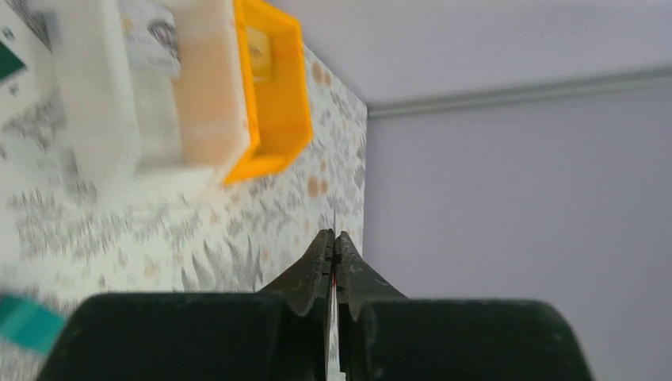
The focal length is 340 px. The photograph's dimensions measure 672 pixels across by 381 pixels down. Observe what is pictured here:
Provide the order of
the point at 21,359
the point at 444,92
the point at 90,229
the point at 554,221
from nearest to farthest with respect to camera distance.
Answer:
the point at 21,359 → the point at 90,229 → the point at 554,221 → the point at 444,92

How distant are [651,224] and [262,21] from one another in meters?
0.712

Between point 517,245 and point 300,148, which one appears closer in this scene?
point 300,148

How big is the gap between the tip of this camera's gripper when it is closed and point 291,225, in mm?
373

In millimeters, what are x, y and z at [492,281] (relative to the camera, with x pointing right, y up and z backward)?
(315, -177, -689)

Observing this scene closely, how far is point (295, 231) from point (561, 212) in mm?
513

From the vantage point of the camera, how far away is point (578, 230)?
635mm

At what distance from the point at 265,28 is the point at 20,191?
27.4cm

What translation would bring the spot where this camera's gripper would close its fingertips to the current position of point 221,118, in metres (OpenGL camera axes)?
(-0.104, 0.088, -0.161)

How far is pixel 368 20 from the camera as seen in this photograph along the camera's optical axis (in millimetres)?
500

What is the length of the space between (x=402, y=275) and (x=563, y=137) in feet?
1.414

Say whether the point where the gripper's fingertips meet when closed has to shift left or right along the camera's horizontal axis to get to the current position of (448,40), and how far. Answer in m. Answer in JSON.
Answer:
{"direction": "right", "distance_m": 0.178}

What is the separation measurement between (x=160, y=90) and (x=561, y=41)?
568 mm

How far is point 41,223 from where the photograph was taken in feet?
0.764

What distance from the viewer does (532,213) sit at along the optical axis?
2.210ft

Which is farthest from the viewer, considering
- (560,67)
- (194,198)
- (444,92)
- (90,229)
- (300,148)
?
(444,92)

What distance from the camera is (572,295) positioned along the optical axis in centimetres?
62.6

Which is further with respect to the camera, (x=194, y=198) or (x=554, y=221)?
(x=554, y=221)

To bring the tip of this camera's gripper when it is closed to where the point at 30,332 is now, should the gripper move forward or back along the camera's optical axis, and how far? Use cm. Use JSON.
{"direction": "forward", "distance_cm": 6.4}

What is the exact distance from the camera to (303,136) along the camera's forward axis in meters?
0.418

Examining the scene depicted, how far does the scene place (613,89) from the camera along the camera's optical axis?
2.094 feet

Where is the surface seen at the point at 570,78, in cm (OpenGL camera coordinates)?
(44.2, 21.9, -64.1)

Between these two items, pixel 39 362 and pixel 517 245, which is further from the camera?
pixel 517 245

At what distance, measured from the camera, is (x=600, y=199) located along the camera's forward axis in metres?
0.627

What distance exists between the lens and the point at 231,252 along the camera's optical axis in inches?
15.73

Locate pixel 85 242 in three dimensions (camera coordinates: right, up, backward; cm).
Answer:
(-19.3, -3.7, -25.7)

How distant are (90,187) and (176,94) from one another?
0.118 metres
